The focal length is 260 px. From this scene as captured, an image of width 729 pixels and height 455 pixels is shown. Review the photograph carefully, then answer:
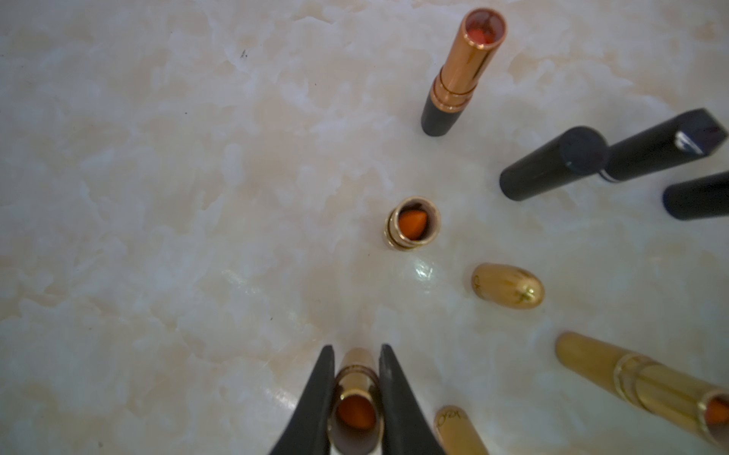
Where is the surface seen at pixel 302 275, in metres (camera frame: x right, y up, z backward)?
(-0.031, -0.030, -0.145)

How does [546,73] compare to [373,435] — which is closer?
[373,435]

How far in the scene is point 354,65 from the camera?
164 mm

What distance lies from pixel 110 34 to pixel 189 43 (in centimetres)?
5.7

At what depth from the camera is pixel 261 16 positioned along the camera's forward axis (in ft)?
0.562

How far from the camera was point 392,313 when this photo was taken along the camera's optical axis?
14.0 centimetres

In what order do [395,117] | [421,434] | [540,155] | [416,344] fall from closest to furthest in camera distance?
1. [421,434]
2. [540,155]
3. [416,344]
4. [395,117]

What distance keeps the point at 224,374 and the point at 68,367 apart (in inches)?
3.50

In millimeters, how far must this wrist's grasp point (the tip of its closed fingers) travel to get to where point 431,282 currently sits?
64

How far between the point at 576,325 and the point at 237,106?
0.752ft

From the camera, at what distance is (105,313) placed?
0.146 meters

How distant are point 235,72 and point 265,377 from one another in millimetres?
173

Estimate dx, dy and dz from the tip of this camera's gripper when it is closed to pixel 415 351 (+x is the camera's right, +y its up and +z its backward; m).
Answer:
(0.031, -0.016, -0.041)

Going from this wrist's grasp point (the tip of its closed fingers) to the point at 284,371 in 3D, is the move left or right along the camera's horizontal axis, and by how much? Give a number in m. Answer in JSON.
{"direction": "left", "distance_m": 0.039}

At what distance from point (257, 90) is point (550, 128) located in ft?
0.598

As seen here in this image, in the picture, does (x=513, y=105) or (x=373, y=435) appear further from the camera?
(x=513, y=105)

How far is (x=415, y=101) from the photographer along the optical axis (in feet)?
0.519

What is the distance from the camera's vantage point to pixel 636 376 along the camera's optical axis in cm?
9.8

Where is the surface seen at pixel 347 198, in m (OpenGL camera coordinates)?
(-0.005, 0.011, -0.150)

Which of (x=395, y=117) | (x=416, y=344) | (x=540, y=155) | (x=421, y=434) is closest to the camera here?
(x=421, y=434)

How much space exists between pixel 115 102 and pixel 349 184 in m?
0.163

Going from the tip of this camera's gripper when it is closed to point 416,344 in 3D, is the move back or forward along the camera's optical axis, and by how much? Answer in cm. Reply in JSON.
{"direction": "forward", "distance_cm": 4.2}

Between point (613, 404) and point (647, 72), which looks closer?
point (613, 404)

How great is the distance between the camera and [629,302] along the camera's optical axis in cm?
13.7

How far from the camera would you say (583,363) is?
119 mm

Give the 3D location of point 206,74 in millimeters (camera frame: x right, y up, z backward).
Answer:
(-97, 87, -166)

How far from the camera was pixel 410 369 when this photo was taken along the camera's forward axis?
0.135 m
